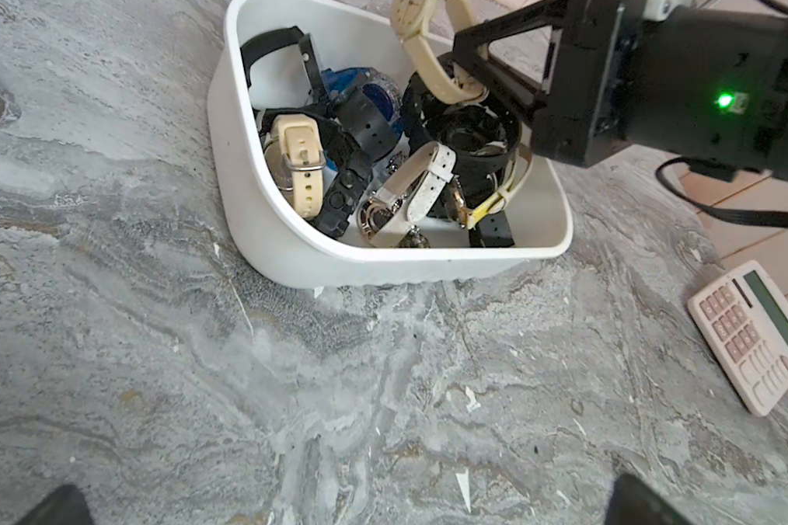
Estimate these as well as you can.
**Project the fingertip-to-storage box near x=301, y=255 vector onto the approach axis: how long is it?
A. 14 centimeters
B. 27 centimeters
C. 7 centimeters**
A. 14 centimeters

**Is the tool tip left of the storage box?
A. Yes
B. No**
B. No

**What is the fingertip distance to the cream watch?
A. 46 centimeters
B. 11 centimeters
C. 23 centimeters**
C. 23 centimeters

